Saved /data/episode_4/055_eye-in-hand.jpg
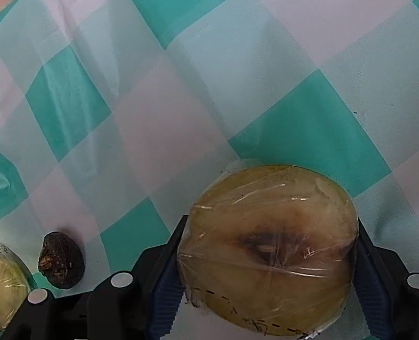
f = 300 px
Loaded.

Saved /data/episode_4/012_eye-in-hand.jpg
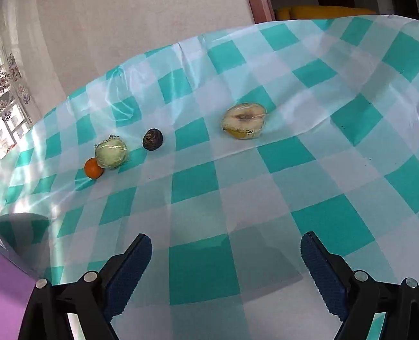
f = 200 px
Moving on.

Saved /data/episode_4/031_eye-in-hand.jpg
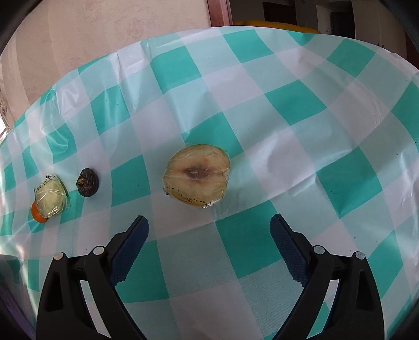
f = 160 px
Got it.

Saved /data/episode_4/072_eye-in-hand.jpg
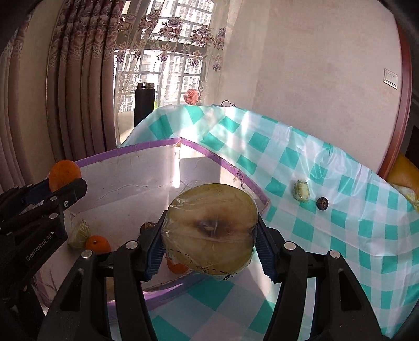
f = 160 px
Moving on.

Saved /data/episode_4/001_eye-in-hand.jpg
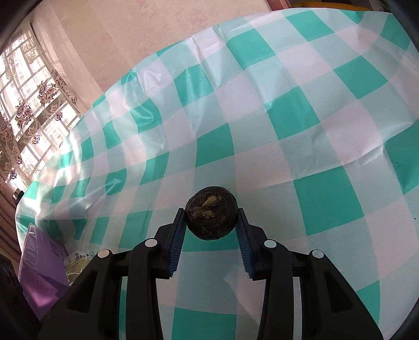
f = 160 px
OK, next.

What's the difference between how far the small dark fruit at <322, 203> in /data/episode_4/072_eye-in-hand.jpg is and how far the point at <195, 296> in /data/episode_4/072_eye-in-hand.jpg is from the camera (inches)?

7.5 inches.

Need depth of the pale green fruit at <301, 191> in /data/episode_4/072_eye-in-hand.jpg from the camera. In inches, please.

15.4 inches.

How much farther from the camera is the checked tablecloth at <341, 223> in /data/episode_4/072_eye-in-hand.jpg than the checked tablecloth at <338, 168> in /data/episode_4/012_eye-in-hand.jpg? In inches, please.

6.4 inches.

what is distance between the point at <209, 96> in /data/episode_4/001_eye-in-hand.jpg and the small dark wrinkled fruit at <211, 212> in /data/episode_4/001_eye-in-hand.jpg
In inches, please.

7.4 inches.

